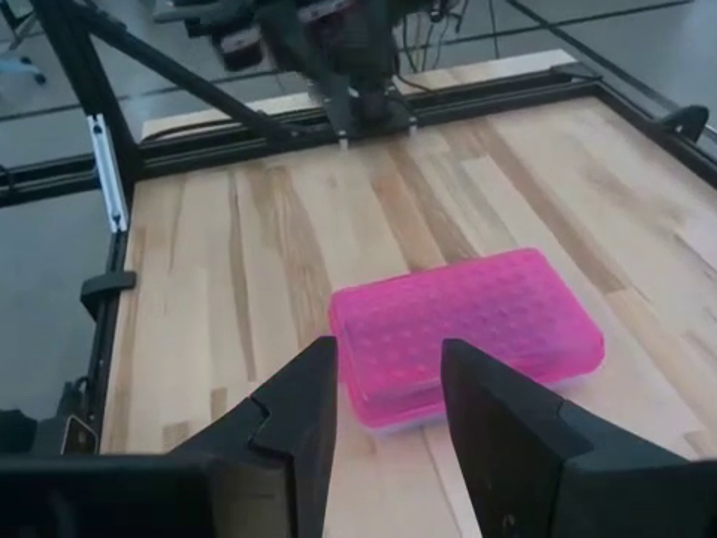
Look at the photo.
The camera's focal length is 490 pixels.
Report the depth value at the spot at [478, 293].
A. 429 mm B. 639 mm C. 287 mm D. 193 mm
A. 429 mm
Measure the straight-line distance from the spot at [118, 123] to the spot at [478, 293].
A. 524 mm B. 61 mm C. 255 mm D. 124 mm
A. 524 mm
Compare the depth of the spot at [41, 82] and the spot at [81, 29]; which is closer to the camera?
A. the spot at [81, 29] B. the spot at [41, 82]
A. the spot at [81, 29]
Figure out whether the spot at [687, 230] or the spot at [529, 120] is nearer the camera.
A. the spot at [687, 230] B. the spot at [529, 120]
A. the spot at [687, 230]
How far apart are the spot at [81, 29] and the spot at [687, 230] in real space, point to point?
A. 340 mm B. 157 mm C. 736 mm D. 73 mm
C. 736 mm
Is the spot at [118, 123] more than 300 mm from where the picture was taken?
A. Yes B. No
A. Yes
